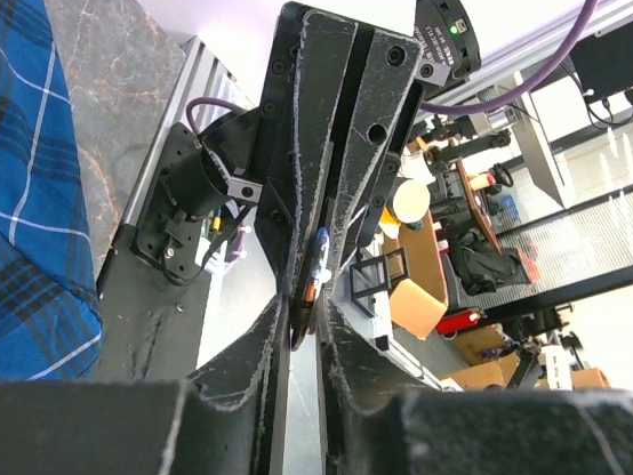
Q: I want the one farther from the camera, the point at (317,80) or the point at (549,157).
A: point at (549,157)
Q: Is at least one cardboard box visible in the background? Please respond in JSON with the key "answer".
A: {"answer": "yes"}
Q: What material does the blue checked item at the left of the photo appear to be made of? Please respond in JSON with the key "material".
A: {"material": "fabric"}
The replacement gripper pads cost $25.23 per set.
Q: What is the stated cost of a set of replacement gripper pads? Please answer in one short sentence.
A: The stated cost is $25.23 per set.
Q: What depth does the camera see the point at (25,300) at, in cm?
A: 28.8
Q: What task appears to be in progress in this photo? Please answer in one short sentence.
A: A gripper appears to be holding a small, colourful object between its fingers.
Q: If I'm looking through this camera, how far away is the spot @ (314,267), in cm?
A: 15.0
